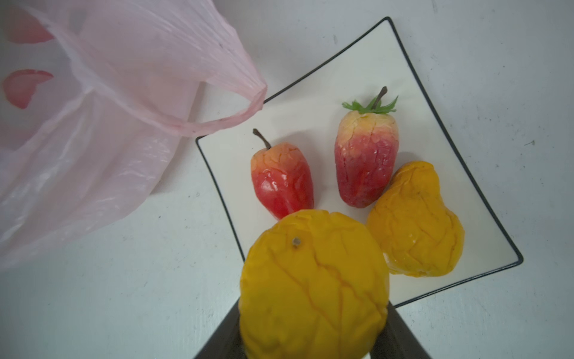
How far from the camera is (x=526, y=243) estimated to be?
16.3cm

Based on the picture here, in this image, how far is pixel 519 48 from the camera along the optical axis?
179 mm

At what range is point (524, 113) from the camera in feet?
0.571

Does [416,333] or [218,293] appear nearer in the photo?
[416,333]

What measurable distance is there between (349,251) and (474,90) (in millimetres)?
207

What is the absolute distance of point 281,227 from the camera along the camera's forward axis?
80 mm

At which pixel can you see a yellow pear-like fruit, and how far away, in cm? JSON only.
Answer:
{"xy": [313, 280], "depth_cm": 6.6}

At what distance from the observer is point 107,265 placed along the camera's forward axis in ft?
0.817

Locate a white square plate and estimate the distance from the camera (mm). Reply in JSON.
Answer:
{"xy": [310, 102], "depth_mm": 207}

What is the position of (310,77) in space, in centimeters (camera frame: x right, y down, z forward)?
(1.3, -10.2, 21.0)

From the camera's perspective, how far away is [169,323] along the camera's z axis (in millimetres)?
225

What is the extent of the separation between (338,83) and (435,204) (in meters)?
0.137

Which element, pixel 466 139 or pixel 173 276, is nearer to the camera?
pixel 466 139

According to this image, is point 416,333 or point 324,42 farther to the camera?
point 324,42

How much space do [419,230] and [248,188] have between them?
0.515 feet

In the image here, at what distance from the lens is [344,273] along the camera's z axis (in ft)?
0.221

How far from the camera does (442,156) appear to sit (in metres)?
0.180

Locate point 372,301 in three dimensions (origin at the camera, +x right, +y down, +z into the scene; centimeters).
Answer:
(2.5, 3.8, 6.8)

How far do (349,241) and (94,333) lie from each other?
354 mm
